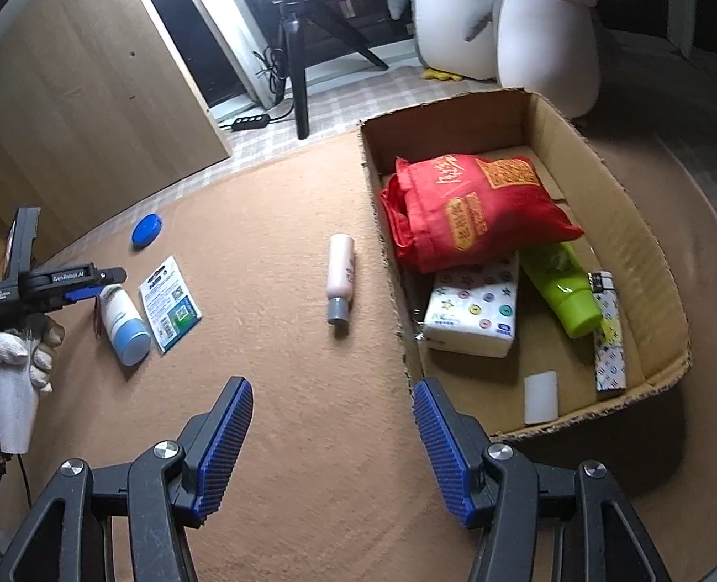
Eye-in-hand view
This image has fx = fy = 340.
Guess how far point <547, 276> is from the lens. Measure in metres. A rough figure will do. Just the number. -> 0.20
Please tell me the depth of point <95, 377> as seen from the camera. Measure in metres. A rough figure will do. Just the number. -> 0.30
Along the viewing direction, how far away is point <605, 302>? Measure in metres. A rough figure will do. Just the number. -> 0.19
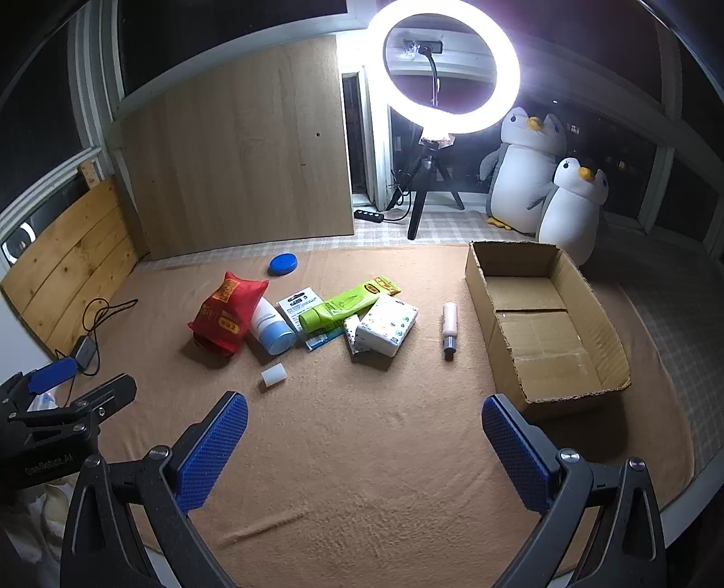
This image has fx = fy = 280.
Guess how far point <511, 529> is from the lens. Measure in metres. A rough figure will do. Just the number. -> 0.18
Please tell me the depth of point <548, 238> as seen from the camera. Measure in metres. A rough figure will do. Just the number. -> 0.40
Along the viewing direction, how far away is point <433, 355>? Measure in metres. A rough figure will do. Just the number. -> 0.33
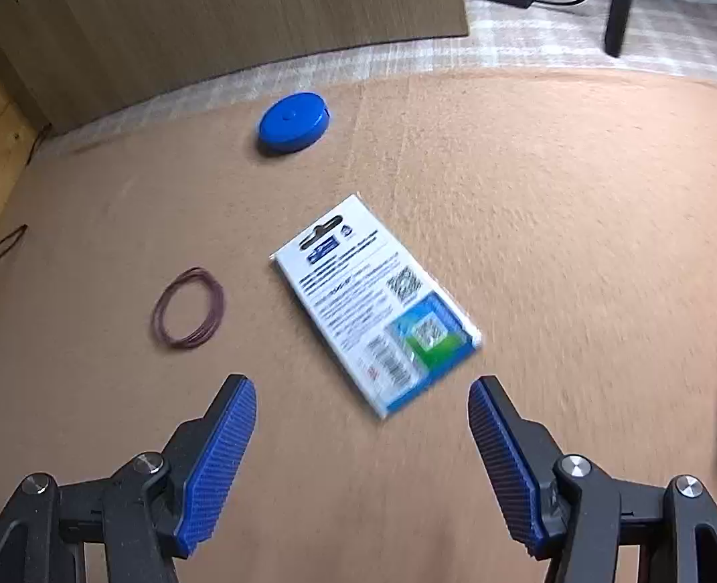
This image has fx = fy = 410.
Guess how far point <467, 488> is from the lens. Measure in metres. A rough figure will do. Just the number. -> 0.16
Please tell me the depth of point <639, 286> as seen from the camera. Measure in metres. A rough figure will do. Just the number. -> 0.16
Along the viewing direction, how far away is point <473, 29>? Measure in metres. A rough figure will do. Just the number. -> 0.28
